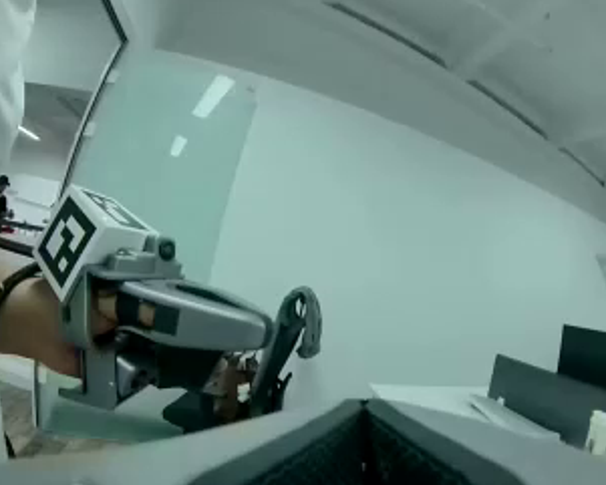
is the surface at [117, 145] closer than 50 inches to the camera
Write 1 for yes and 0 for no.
0

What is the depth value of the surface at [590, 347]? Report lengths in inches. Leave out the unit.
35

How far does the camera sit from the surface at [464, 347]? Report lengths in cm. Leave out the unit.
221

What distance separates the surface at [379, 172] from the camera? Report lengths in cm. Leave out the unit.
222

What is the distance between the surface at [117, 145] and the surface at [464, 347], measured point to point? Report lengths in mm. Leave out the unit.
2978

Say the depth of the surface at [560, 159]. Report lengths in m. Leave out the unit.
2.78

